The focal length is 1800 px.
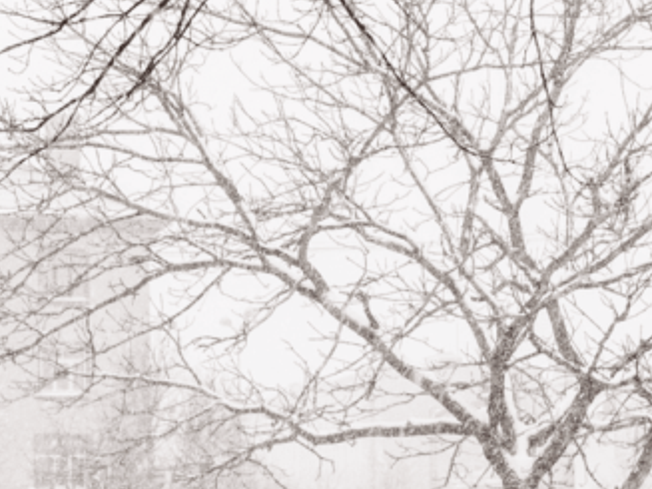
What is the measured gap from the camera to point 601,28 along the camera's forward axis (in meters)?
17.1

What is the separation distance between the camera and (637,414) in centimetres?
1680

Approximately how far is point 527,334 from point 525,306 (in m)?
0.97

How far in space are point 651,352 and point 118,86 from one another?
18.1ft

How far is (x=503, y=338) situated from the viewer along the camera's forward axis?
622 inches

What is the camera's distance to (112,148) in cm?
1600

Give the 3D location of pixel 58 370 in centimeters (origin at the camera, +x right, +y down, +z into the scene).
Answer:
(-237, 112, 1589)

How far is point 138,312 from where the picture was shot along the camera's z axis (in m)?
55.7

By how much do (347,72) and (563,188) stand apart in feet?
8.73

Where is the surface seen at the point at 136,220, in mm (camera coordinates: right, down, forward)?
(-2047, -262, 19452)

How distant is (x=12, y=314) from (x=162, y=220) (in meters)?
2.15

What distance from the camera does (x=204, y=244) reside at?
16.4 metres

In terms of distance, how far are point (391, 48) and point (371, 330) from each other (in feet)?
8.04

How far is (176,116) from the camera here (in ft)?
52.3

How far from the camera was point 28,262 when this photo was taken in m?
15.1

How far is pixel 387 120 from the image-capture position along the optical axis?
1509cm

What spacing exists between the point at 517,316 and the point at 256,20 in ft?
12.1

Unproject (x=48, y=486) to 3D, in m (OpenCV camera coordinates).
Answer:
(-7.69, 6.71, 49.53)
